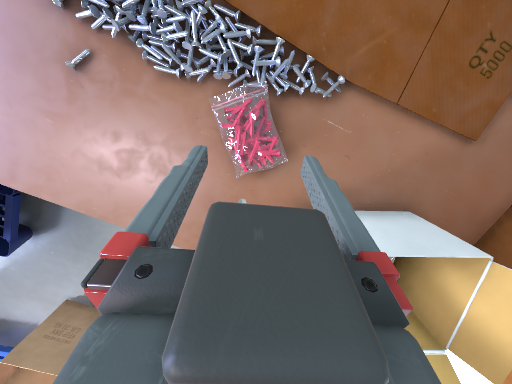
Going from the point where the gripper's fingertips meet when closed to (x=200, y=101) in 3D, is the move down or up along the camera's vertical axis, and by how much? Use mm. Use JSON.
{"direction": "up", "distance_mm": 92}

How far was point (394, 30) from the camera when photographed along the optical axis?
23.1 centimetres

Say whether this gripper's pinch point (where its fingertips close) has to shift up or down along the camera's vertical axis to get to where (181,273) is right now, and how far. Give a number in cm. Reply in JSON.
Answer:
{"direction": "down", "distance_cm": 5.1}

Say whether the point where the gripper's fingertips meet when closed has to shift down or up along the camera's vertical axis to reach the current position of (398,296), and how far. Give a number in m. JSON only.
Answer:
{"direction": "down", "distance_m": 0.065}

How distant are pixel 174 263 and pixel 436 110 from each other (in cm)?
36.1

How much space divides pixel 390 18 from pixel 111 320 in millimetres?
352

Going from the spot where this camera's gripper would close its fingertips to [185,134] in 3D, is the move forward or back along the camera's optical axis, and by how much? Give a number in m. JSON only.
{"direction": "forward", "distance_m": 0.104}

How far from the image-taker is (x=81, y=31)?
0.753ft

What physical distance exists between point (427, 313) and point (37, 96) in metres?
0.613

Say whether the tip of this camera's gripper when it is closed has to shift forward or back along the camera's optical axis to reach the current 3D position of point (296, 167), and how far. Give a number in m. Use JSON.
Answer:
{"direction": "forward", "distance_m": 0.123}

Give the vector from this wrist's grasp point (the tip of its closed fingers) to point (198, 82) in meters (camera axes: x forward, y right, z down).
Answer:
(0.083, -0.074, -0.113)

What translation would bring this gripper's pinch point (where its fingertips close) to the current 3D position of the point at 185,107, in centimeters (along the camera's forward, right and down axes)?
(9.3, -9.4, -8.5)

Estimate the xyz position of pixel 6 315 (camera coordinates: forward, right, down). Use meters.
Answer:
(1.340, -1.720, 0.852)

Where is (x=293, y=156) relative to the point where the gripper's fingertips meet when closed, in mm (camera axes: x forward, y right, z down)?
(118, 55, -24)

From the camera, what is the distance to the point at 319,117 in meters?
0.267

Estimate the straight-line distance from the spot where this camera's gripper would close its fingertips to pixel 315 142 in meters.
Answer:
0.147

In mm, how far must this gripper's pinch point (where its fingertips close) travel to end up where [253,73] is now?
132

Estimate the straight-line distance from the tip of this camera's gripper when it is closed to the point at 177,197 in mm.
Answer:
83

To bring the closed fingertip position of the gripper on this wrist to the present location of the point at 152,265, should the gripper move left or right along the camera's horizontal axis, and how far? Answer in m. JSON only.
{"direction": "left", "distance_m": 0.030}

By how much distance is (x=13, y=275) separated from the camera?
4.049ft
